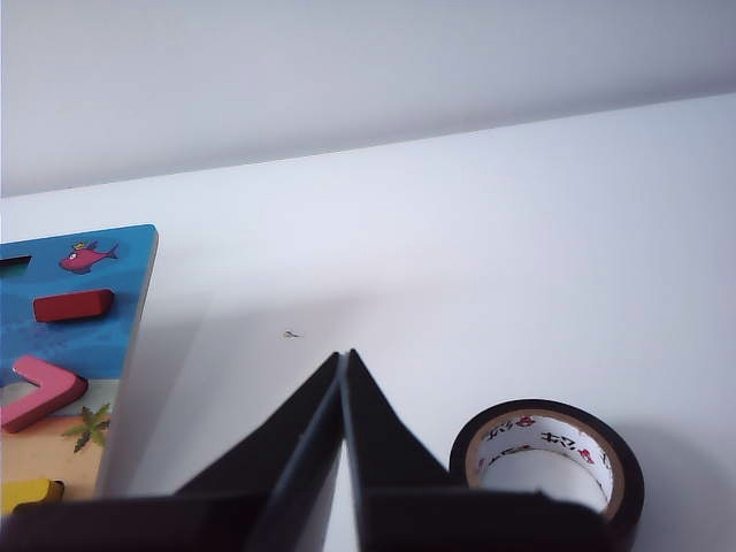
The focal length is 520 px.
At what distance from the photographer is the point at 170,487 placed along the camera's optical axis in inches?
8.59

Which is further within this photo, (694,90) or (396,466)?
(694,90)

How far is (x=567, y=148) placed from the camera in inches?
17.13

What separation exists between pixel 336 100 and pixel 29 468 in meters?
0.421

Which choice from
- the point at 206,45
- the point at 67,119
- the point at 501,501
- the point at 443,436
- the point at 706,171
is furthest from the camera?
the point at 67,119

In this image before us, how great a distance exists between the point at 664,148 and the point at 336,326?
0.980ft

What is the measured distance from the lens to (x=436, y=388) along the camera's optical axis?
0.242 m

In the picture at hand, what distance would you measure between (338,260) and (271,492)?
0.274 metres

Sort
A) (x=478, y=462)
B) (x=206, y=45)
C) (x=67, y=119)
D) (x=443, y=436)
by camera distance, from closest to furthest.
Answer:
(x=478, y=462)
(x=443, y=436)
(x=206, y=45)
(x=67, y=119)

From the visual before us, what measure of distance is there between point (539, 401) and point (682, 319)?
0.104m

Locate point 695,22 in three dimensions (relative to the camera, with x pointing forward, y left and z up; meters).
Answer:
(0.488, -0.298, 0.236)

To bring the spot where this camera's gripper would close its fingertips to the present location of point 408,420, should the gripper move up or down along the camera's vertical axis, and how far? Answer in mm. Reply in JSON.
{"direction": "down", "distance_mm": 39}

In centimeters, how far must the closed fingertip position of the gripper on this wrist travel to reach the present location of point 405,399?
11.0

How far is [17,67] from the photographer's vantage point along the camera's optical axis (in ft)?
1.649

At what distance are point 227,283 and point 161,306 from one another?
4.3 centimetres

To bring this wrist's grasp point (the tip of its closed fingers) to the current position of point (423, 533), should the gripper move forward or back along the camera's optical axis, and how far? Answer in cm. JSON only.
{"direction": "back", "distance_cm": 8.0}

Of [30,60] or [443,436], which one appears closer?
[443,436]

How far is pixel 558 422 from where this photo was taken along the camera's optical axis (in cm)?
19.5

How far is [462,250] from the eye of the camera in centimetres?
33.6

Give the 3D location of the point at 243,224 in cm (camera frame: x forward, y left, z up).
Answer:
(42.2, 10.7, 4.1)

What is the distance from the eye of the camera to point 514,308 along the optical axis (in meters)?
0.280

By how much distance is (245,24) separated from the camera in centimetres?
48.5

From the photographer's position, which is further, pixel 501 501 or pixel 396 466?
pixel 396 466

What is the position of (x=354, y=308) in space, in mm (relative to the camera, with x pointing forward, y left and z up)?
(304, 12, -19)

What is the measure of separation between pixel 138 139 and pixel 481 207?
38.0cm

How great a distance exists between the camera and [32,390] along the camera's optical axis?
8.92 inches

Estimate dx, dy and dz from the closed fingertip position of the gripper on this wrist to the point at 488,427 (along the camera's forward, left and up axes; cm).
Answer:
(5.8, -5.0, -3.2)
